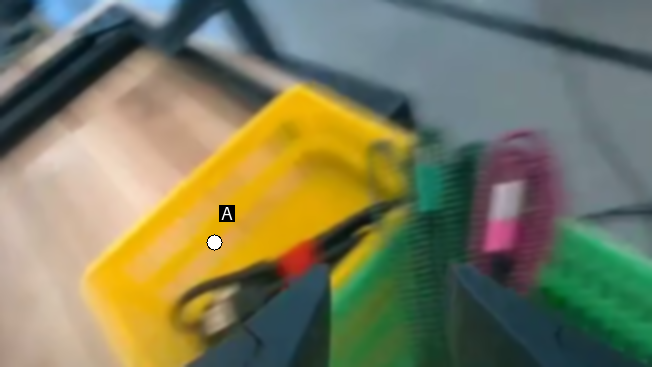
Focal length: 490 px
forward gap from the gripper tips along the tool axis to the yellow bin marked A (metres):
0.150
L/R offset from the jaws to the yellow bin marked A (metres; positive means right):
-0.084
